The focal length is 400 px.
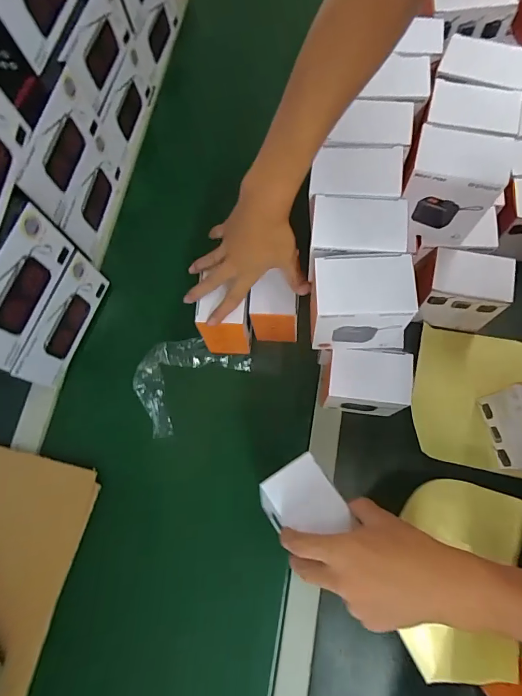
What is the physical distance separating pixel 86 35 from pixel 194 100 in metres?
0.51

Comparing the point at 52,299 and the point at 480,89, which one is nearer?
the point at 480,89

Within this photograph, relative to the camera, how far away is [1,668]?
48.8cm

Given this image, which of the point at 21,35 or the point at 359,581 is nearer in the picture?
the point at 359,581

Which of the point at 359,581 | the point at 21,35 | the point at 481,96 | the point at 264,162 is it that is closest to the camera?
the point at 359,581

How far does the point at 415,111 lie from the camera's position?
1.531ft

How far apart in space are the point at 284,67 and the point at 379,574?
1.18 m

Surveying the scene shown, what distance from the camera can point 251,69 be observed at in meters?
1.01

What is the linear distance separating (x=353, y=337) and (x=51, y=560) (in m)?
0.50

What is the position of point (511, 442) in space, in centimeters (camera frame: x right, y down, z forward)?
(33.3, 12.5, 52.0)

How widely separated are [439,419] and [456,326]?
0.461 ft

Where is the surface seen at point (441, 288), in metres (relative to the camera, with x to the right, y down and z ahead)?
(0.234, -0.077, 0.509)

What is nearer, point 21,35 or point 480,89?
point 480,89

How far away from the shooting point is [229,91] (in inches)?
41.39

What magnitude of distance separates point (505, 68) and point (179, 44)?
2.409ft

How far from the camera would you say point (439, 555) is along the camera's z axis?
0.31 m

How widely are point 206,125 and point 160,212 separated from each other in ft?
1.02

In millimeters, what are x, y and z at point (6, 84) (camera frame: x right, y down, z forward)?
(-322, -333, 504)

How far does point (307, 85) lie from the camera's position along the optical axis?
1.080 ft

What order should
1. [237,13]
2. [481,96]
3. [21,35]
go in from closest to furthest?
[481,96] < [21,35] < [237,13]

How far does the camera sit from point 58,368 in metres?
0.60

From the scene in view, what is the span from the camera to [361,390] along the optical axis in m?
0.48

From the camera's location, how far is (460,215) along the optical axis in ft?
1.54
